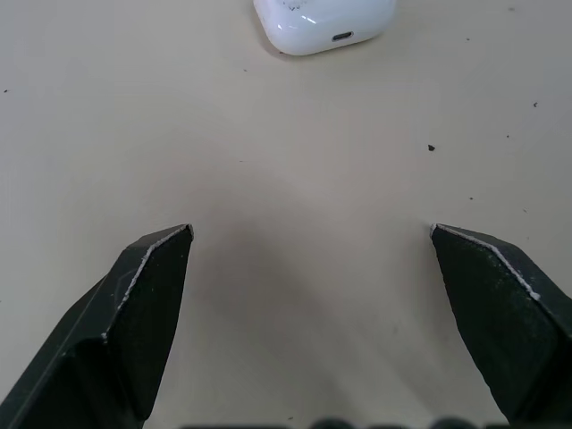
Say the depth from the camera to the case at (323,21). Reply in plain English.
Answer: From the lens, the case at (323,21) is about 4.8 inches away.
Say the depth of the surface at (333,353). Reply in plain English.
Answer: From the lens, the surface at (333,353) is about 3.7 inches away.
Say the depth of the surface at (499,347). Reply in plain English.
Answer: From the lens, the surface at (499,347) is about 2.8 inches away.
